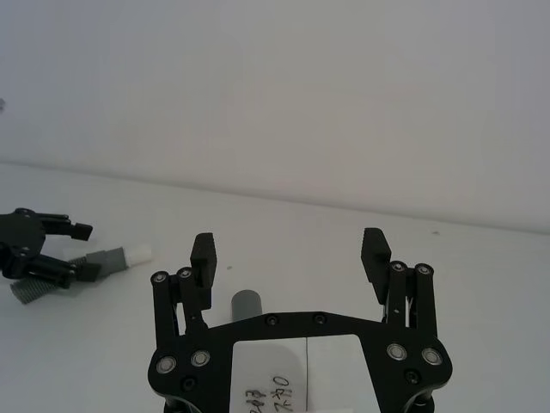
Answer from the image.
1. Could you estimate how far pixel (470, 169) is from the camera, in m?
From the lens, pixel (470, 169) is about 0.414 metres away.
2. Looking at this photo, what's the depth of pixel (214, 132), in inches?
Seen from the camera, pixel (214, 132) lies at a depth of 17.9 inches.
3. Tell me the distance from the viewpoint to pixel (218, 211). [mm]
The distance between the lens and pixel (218, 211) is 461 millimetres.
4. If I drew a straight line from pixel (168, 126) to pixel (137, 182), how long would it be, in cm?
The distance from pixel (168, 126) to pixel (137, 182) is 10.9 centimetres.
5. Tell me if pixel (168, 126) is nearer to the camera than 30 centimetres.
No
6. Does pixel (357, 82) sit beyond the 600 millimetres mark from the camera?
No
